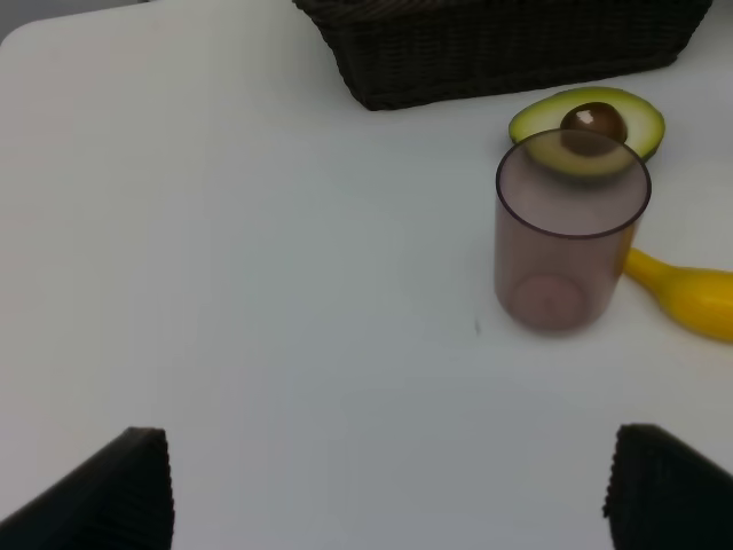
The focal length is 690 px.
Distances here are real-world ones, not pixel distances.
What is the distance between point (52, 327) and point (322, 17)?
0.775ft

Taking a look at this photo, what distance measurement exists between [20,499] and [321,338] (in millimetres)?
164

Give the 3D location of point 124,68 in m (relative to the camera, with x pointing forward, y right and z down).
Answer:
(0.523, -0.179, -0.151)

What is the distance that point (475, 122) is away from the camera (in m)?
0.47

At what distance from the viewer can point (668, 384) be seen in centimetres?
35.0

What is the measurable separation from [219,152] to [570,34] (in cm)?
24.2

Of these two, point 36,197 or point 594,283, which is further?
point 36,197

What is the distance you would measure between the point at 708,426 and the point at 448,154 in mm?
222

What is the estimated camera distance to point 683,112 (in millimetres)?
465

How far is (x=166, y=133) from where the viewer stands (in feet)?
1.57

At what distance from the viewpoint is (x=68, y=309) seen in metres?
0.40

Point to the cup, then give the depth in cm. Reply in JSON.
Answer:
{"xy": [572, 246], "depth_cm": 30.2}

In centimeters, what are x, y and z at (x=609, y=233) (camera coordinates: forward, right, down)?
(29.8, 10.4, -1.6)

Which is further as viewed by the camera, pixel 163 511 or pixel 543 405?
pixel 543 405

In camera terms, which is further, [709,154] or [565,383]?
[709,154]

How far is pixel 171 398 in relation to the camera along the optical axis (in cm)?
36.3

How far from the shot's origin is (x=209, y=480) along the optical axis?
0.34 meters

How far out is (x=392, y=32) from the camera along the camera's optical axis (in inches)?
16.83
